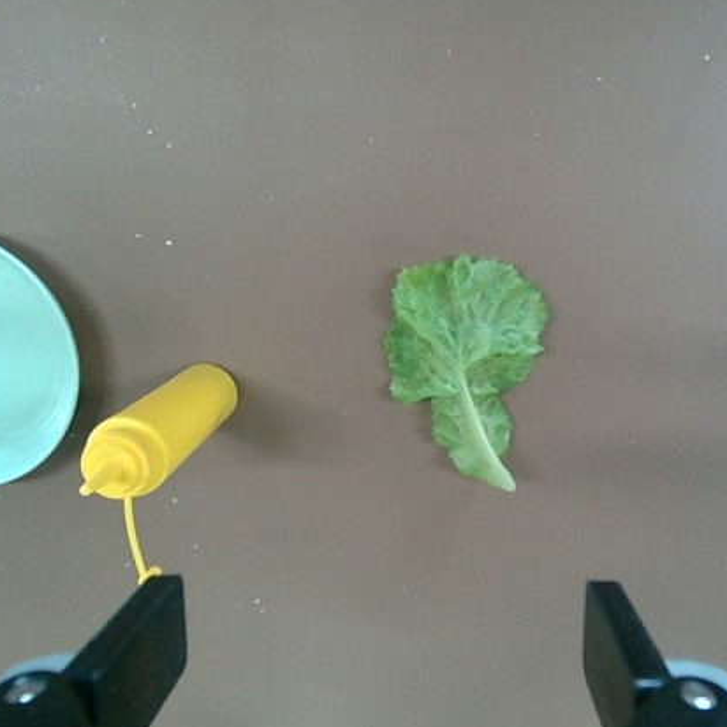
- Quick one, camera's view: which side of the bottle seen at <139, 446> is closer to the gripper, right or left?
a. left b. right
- b
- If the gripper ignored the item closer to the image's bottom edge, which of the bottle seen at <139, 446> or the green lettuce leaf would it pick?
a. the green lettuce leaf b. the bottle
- a
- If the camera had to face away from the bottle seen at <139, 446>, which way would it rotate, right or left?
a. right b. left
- a
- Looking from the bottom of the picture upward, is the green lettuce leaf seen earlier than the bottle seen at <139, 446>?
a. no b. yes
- a
